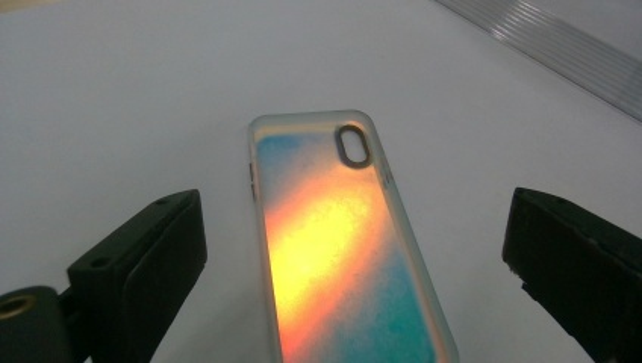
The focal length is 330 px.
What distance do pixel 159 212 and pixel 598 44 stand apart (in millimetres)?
413

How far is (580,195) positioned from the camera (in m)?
0.205

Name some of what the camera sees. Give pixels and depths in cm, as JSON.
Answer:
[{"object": "phone case", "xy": [341, 250], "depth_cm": 16.1}]

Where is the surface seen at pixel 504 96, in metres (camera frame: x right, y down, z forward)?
(0.140, -0.066, 0.250)

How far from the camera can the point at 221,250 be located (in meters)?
0.153

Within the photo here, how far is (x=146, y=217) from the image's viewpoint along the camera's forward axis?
7.5cm

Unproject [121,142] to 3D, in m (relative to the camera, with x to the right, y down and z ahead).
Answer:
(-0.108, -0.021, 0.177)

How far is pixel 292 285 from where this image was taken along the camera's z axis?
0.149m

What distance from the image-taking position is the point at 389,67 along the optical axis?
0.812 feet

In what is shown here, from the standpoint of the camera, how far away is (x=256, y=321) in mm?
139

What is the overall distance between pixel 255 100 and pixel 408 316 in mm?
151

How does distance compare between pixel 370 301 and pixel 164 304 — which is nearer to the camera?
pixel 164 304

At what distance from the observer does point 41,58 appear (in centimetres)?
20.0

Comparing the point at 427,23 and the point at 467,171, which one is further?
the point at 427,23

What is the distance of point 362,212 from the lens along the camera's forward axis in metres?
0.174

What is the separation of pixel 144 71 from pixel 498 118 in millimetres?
242

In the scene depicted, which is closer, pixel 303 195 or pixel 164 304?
pixel 164 304

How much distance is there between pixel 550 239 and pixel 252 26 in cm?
24.3
